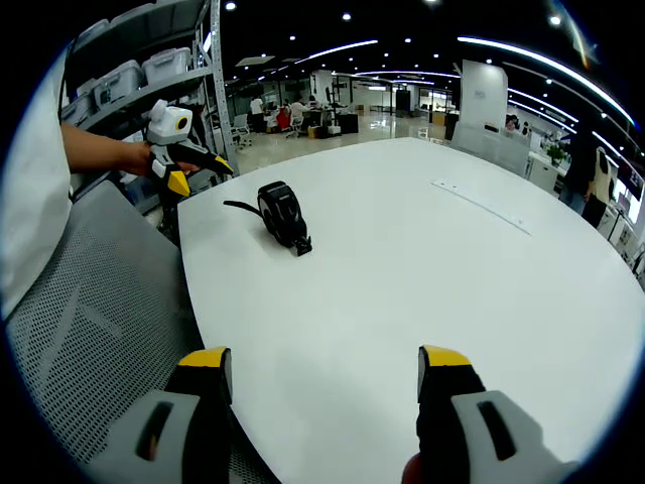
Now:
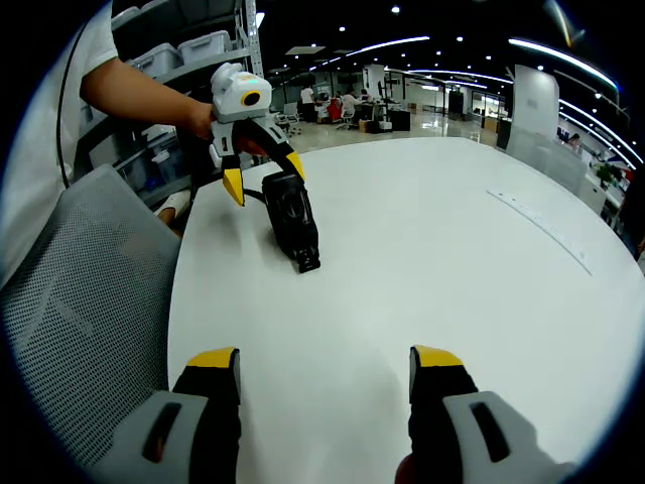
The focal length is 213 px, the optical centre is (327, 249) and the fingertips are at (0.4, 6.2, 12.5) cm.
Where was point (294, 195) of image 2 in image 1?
[290, 199]
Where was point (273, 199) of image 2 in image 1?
[272, 203]
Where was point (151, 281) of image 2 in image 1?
[163, 285]
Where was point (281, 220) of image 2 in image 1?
[280, 218]
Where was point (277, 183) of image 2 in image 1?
[271, 192]
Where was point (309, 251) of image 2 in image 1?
[302, 240]
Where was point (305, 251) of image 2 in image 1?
[299, 240]
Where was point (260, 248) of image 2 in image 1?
[259, 243]
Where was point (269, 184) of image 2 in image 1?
[264, 193]
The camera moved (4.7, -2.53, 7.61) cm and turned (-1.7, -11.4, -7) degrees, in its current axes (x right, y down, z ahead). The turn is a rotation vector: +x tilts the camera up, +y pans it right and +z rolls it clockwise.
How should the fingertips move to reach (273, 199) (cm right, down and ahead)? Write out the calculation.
In image 1: (272, 203)
Lens distortion: small
Corrected for the turn = (272, 203) rotated by (1.7, 11.4, 7) degrees = (321, 194)
Parallax in x = 321 − 273 = 48 px
Pixels from centre = 321 − 327 = -6 px
Depth = (focal length × move right − pixels from centre × move ahead) / parallax = (213 × 4.7 − (-6) × 7.61) / 48 = (1001.1 − (-45.66)) / 48 = 1046.76 / 48 = 21.8 cm
Right of the camera ≈ -5.7 cm
Down from the camera ≈ -5.4 cm
From the fingertips = (right, down, depth) − fingertips = (-5.7, -5.4, 21.8) − (0.4, 6.2, 12.5) = (-6.1, -11.6, 9.3) cm
Between the fingers? no
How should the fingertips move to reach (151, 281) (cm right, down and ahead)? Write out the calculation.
In image 1: (163, 285)
Lens distortion: too large to triangulate
Estimated depth ≈ 21.0 cm
Right of the camera ≈ -23.3 cm
Down from the camera ≈ 4.2 cm
From the fingertips = (right, down, depth) − fingertips = (-23.3, 4.2, 21.0) − (0.4, 6.2, 12.5) = (-23.7, -2.0, 8.5) cm
Between the fingers? no
